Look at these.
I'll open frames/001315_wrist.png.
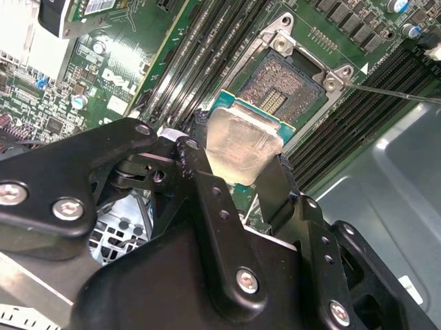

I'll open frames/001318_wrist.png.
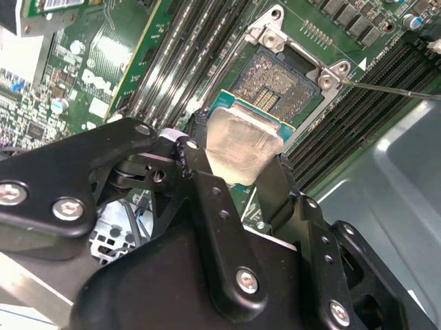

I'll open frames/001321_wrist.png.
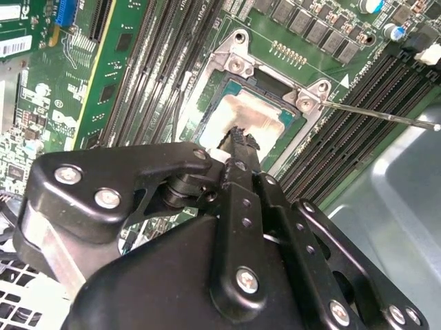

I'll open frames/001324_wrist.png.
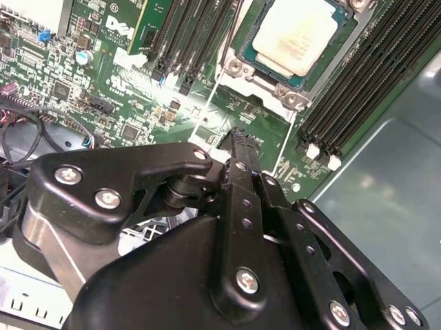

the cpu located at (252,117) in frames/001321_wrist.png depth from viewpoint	16 centimeters
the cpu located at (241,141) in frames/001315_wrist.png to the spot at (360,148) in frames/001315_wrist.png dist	13 centimeters
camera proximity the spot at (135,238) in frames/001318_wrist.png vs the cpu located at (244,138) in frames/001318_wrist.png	The cpu located at (244,138) in frames/001318_wrist.png
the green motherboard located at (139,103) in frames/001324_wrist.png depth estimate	21 centimeters
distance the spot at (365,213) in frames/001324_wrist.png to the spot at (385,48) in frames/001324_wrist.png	12 centimeters
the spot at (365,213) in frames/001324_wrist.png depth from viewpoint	22 centimeters
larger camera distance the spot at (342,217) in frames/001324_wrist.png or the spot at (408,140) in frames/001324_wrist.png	The spot at (342,217) in frames/001324_wrist.png
